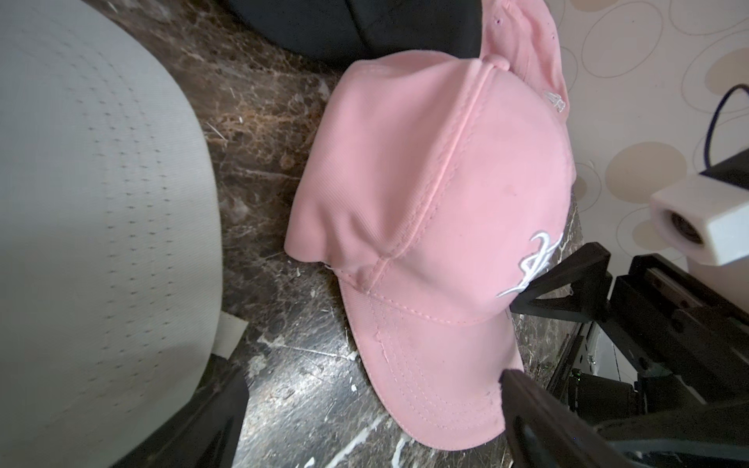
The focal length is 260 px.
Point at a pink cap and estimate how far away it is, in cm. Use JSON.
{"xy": [433, 199], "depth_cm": 10.8}
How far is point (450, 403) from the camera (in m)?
0.168
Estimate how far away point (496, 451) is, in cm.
24.4
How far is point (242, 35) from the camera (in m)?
0.135
